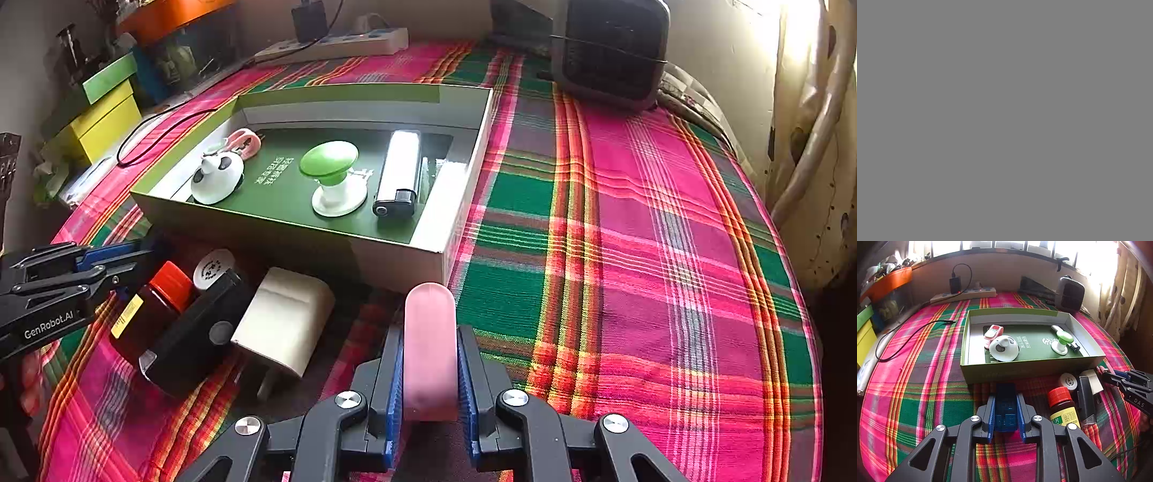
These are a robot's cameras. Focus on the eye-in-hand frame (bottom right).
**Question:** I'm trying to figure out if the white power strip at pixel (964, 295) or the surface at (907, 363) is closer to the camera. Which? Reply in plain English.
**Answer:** The surface at (907, 363) is nearer.

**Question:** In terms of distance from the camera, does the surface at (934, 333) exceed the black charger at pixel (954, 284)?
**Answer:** no

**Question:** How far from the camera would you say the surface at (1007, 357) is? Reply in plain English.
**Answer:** Maybe 0.16 metres.

